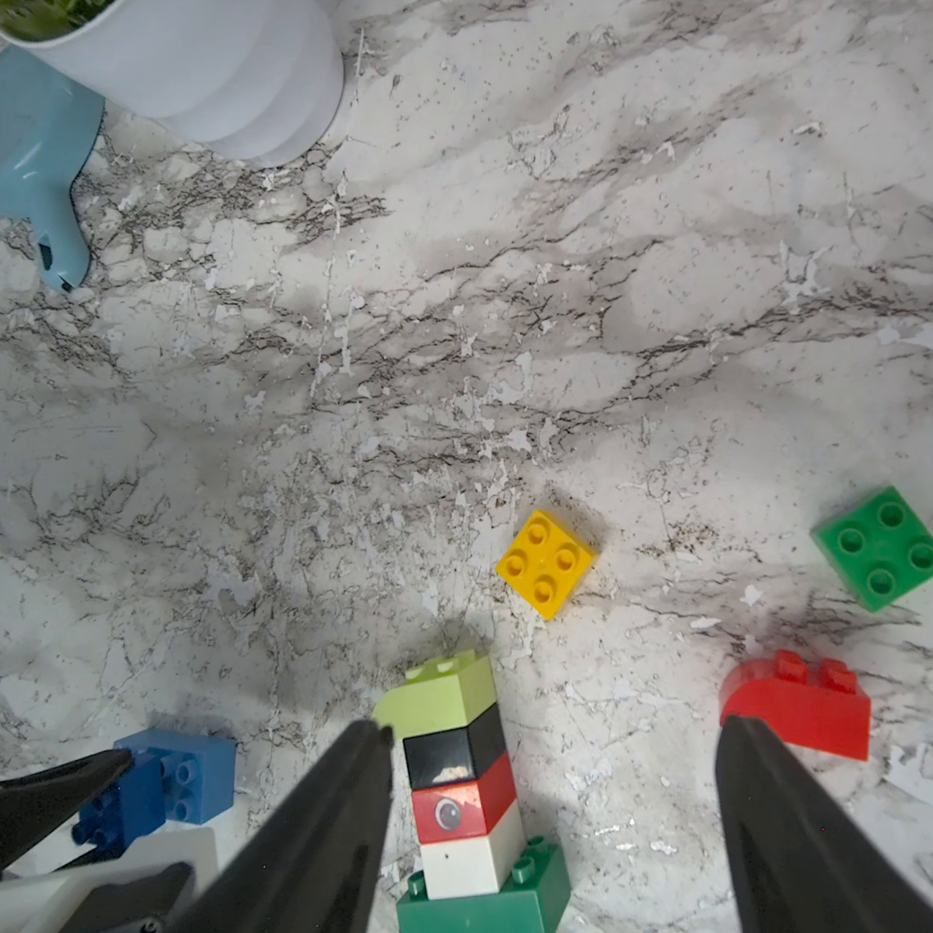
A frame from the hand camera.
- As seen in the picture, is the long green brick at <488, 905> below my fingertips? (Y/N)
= Y
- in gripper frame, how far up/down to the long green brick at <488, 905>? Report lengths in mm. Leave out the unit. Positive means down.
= +155
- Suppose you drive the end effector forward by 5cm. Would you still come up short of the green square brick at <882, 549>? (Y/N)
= Y
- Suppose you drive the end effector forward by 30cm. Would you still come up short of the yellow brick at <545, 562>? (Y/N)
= N
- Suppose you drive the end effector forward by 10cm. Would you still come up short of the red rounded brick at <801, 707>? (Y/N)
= N
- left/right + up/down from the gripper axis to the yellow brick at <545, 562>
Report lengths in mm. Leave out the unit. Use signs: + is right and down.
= +1, +60
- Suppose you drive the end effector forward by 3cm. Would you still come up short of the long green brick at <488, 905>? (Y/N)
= Y
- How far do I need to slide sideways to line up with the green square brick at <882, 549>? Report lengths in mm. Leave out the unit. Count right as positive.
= +123
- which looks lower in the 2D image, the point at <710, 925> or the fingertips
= the point at <710, 925>
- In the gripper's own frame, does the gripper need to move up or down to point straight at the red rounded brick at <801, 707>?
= down
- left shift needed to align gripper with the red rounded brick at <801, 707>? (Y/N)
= N
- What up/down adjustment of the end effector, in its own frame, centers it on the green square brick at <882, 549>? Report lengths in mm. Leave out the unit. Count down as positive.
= +33
